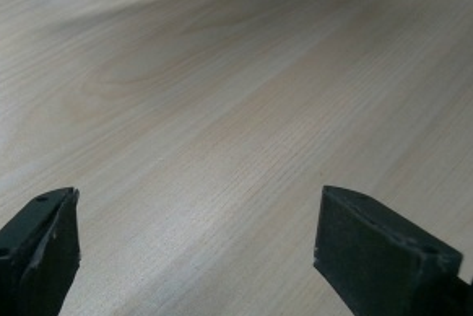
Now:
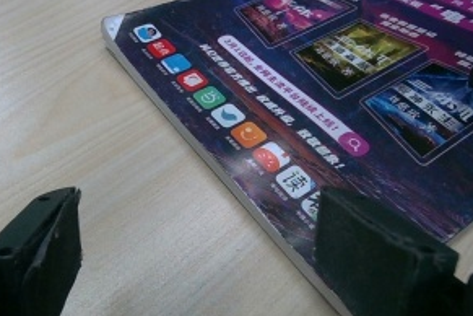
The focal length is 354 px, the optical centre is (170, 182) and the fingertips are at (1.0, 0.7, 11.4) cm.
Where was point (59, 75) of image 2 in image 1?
[24, 99]
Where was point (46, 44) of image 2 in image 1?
[11, 69]
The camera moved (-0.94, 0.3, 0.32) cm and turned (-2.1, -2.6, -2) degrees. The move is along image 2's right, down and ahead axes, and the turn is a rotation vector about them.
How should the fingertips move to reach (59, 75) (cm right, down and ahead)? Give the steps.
Same point in image 1: (24, 99)
Lens distortion: small
With the camera's turn undone = (24, 99) rotated by (2.1, 2.6, 2) degrees = (44, 82)
Shift in x = 44 - 59 = -15 px
Pixels from centre = 44 - 170 = -126 px
Depth = (focal length × move right - pixels from centre × move ahead) / shift = (354 × (-0.94) - (-126) × 0.32) / (-15) = (-332.76 - (-40.32)) / (-15) = -292.44 / (-15) = 19.5 cm
Right of the camera = (x - centre x) × depth / focal length = (59 - 170) × 19.5 / 354 = -6.1 cm
Down from the camera = (y - centre y) × depth / focal length = (75 - 182) × 19.5 / 354 = -5.9 cm
Offset = (right, down, depth) - fingertips = (-6.1, -5.9, 19.5) - (1.0, 0.7, 11.4) = (-7.1, -6.6, 8.1) cm
Between the fingers? no
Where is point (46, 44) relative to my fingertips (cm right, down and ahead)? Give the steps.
Same point in image 1: (11, 69)
Lens distortion: small
With the camera's turn undone = (11, 69) rotated by (2.1, 2.6, 2) degrees = (32, 52)
Shift in x = 32 - 46 = -14 px
Pixels from centre = 32 - 170 = -138 px
Depth = (focal length × move right - pixels from centre × move ahead) / shift = (354 × (-0.94) - (-138) × 0.32) / (-14) = (-332.76 - (-44.16)) / (-14) = -288.6 / (-14) = 20.6 cm
Right of the camera = (x - centre x) × depth / focal length = (46 - 170) × 20.6 / 354 = -7.2 cm
Down from the camera = (y - centre y) × depth / focal length = (44 - 182) × 20.6 / 354 = -8.0 cm
Offset = (right, down, depth) - fingertips = (-7.2, -8.0, 20.6) - (1.0, 0.7, 11.4) = (-8.2, -8.7, 9.2) cm
Between the fingers? no
